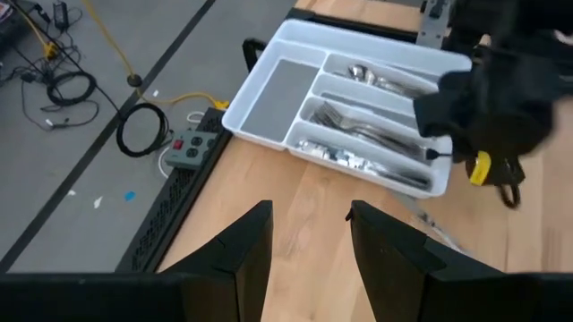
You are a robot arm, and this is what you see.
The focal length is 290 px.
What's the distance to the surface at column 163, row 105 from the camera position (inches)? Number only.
69.7
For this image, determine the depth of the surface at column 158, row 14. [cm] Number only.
220.0
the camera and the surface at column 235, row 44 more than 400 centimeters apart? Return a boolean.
False
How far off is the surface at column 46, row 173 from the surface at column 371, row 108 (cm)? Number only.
186.6
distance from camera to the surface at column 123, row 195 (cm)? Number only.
150.8
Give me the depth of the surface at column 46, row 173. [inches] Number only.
63.8
